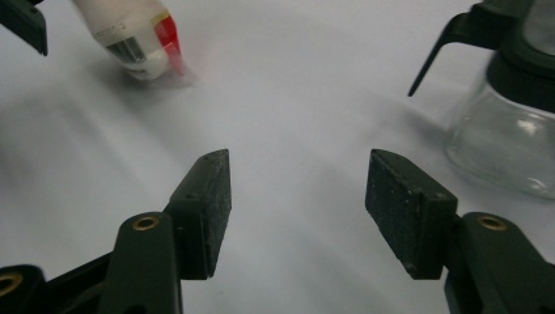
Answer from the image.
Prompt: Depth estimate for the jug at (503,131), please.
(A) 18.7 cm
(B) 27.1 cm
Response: A

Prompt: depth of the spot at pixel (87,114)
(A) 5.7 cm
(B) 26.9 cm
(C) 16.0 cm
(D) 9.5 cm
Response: B

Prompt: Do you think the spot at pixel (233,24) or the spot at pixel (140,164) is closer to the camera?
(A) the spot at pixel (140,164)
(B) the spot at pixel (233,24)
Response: A

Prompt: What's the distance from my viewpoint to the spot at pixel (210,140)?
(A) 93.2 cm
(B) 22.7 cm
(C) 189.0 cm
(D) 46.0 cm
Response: B

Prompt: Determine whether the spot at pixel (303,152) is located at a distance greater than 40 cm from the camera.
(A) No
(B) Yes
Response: A

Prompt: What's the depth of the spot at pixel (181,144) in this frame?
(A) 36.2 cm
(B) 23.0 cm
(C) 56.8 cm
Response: B

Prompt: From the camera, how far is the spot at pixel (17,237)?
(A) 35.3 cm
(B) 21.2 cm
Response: B

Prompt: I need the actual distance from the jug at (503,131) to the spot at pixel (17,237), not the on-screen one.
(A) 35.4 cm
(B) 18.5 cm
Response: A

